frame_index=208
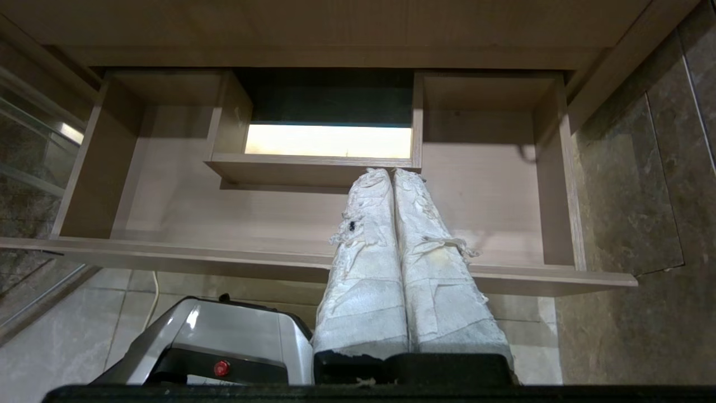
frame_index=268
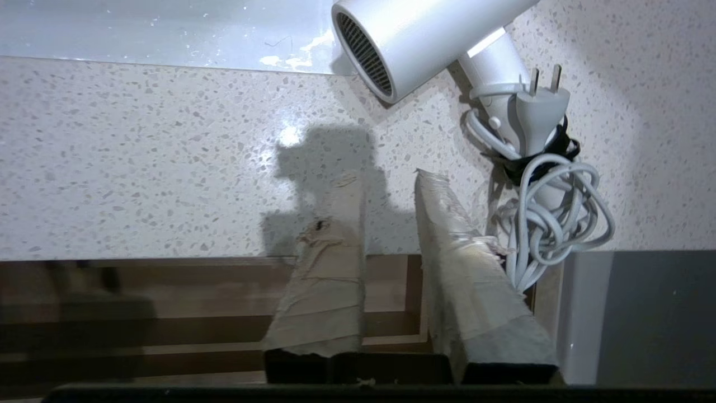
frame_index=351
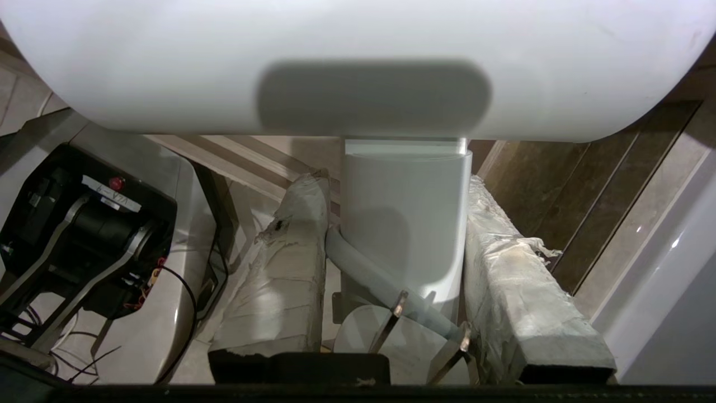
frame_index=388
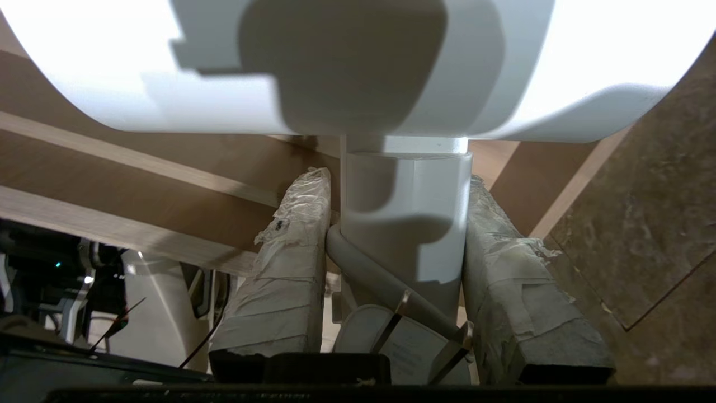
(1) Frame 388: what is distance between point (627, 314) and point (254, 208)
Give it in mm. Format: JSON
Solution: {"answer_mm": 398}
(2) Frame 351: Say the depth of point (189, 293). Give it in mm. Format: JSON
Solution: {"answer_mm": 811}
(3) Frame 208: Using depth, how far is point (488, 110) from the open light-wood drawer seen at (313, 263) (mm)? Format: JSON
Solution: {"answer_mm": 526}
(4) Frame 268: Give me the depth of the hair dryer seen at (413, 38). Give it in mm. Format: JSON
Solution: {"answer_mm": 203}
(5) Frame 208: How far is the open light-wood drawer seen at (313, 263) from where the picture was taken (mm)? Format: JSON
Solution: {"answer_mm": 509}
